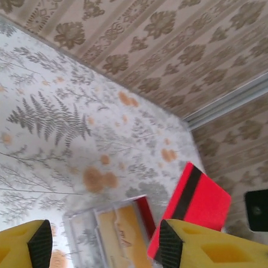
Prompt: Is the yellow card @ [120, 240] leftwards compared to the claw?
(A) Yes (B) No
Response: (B) No

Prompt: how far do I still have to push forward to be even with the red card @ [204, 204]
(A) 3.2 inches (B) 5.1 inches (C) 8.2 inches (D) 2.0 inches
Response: (A) 3.2 inches

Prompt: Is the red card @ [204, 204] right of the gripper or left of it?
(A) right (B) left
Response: (A) right

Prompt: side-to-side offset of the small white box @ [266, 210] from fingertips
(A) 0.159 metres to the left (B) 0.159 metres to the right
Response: (B) 0.159 metres to the right

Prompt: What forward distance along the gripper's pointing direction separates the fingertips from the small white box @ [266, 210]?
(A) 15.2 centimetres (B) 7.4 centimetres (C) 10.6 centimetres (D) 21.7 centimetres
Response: (C) 10.6 centimetres

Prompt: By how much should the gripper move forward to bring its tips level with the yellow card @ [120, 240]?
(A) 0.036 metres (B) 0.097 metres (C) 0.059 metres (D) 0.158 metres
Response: (D) 0.158 metres

